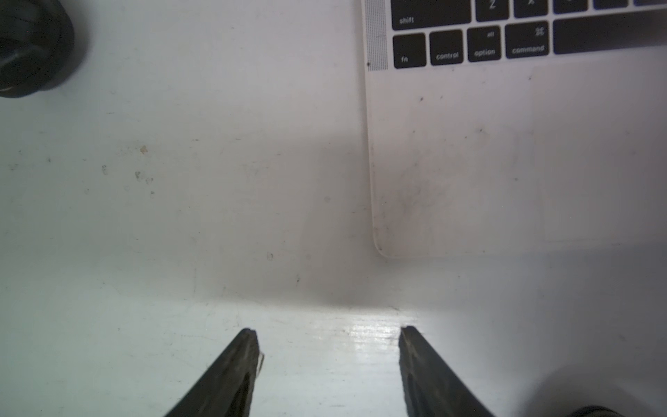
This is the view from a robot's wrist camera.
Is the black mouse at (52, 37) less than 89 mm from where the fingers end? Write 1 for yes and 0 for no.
0

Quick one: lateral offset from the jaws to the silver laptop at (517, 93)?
Something like 97 mm right.

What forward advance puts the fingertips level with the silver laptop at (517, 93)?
I'd say 70 mm.

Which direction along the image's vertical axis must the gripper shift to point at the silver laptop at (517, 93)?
Up, in the image.

